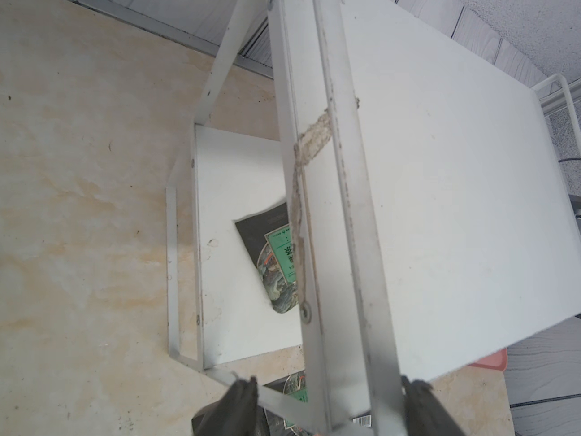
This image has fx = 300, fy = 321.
How far away is the green label at (x=277, y=237) from the hand's fingertips? Answer in mm. Just the number.
=> 194
